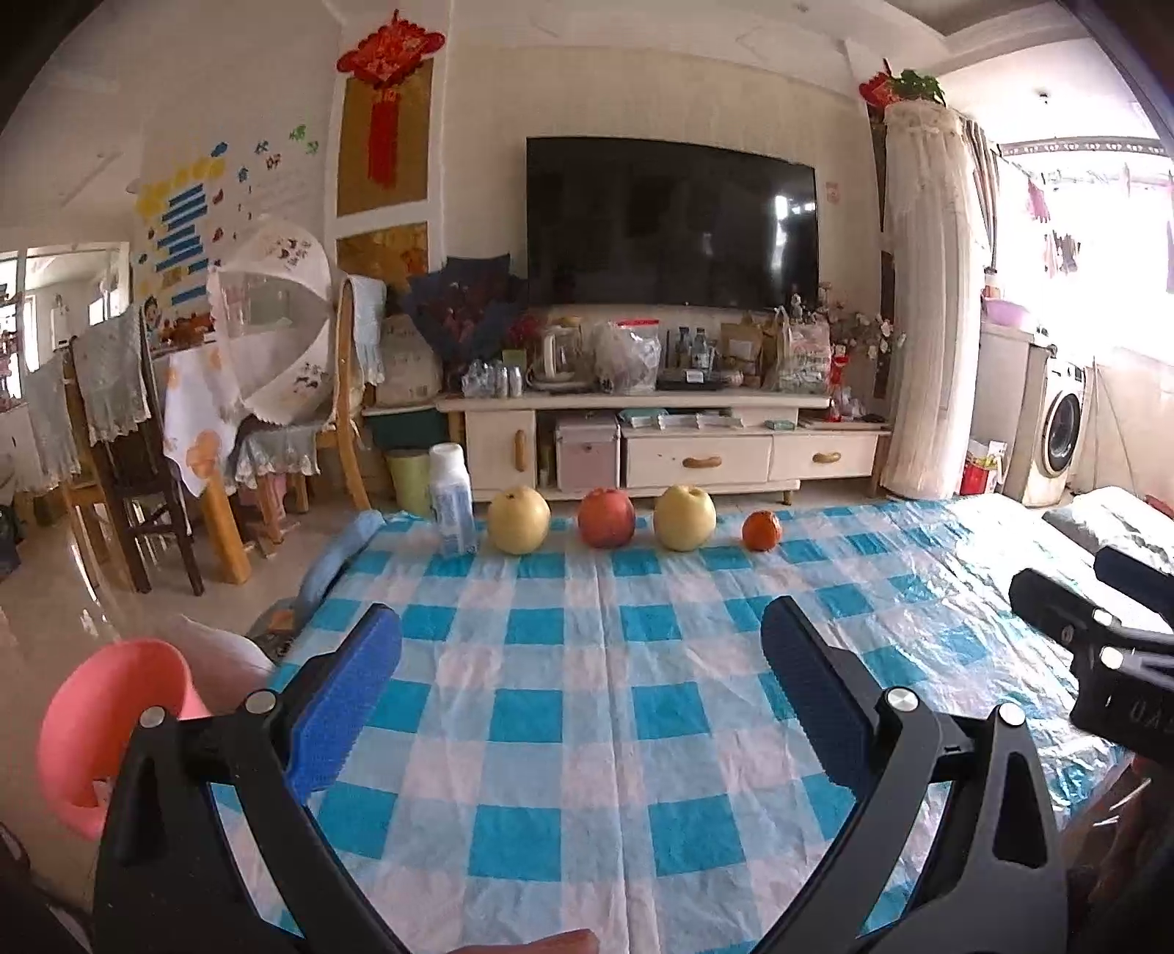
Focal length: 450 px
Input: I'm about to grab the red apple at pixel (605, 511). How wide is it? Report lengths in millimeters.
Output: 73 mm
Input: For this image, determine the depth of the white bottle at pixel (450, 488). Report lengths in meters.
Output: 0.51 m
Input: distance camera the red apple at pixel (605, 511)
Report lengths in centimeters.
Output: 55 cm
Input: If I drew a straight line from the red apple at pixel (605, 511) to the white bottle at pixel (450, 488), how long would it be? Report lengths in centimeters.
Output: 19 cm
